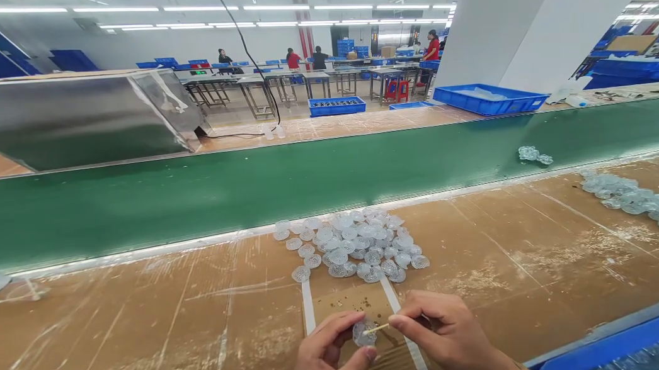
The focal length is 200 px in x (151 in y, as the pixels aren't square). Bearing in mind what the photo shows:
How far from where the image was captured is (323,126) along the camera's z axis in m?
1.13

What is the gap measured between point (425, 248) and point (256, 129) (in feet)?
3.87

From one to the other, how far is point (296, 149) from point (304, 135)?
127mm

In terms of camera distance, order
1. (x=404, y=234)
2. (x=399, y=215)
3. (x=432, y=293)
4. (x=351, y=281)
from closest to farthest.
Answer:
1. (x=432, y=293)
2. (x=351, y=281)
3. (x=404, y=234)
4. (x=399, y=215)

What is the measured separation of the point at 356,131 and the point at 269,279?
3.041ft

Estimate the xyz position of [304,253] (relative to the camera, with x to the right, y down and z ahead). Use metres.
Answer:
(-0.053, 0.200, 0.450)

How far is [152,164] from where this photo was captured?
0.90m

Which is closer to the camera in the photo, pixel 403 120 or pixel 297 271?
pixel 297 271

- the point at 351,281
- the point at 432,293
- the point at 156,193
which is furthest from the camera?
the point at 156,193

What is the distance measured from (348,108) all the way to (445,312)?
2.21 meters

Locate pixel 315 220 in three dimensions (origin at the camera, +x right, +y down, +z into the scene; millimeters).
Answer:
(-33, 118, 505)

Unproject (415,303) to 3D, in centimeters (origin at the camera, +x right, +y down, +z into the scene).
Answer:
(9.7, 17.7, 22.0)

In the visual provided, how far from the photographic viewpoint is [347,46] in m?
5.87

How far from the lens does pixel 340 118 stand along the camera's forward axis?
1229 millimetres

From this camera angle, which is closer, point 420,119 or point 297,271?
point 297,271

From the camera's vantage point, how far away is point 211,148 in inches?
41.88

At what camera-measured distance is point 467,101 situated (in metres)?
1.21

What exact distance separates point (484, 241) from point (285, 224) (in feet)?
1.61

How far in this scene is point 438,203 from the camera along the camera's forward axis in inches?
21.67

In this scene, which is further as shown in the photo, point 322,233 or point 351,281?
point 322,233

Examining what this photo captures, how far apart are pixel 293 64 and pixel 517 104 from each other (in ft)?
20.89

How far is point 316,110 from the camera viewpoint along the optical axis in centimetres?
203.7

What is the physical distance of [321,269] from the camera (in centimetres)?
42.9
